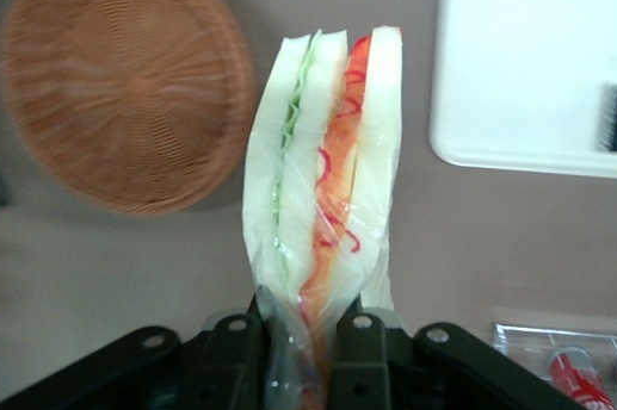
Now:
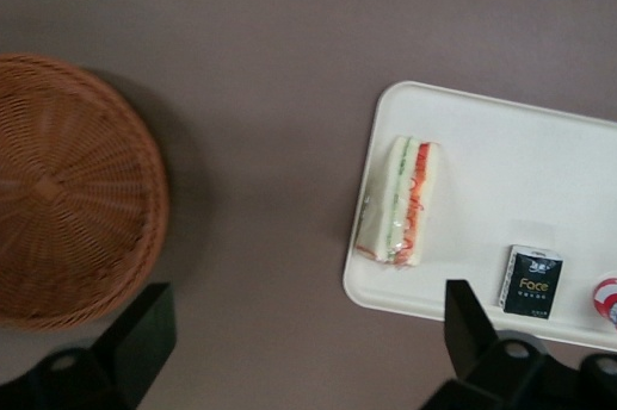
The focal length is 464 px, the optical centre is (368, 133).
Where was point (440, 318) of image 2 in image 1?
[537, 169]
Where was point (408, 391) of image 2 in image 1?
[512, 249]
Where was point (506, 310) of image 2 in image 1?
[612, 150]
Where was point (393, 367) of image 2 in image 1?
[494, 226]
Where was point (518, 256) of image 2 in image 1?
out of view
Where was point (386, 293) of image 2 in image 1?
[479, 150]
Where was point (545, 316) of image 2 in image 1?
out of view
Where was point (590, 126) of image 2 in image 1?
out of view
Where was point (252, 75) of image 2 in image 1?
out of view
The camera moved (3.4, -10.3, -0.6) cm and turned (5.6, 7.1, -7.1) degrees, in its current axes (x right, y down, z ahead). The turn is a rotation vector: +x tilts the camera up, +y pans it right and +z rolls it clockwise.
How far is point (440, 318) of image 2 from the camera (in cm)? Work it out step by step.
Same point in image 1: (537, 169)
Lens distortion: small
With the camera's turn undone = (537, 169) rotated by (-5.6, -7.1, 7.1) degrees = (468, 230)
Parallax in y = 230 - 318 = -88 px
Pixels from centre = 230 - 133 = 97 px
Depth = (focal length × move down - pixels from centre × move ahead) / parallax = (464 × (-10.3) - 97 × (-0.6)) / (-88) = (-4779.2 - (-58.2)) / (-88) = -4721 / (-88) = 53.6 cm
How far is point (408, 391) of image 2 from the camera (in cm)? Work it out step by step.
Same point in image 1: (512, 249)
Lens distortion: small
With the camera's turn undone = (512, 249) rotated by (-5.6, -7.1, 7.1) degrees = (436, 308)
Parallax in y = 308 - 391 = -83 px
Pixels from centre = 308 - 133 = 175 px
Depth = (focal length × move down - pixels from centre × move ahead) / parallax = (464 × (-10.3) - 175 × (-0.6)) / (-83) = (-4779.2 - (-105)) / (-83) = -4674.2 / (-83) = 56.3 cm
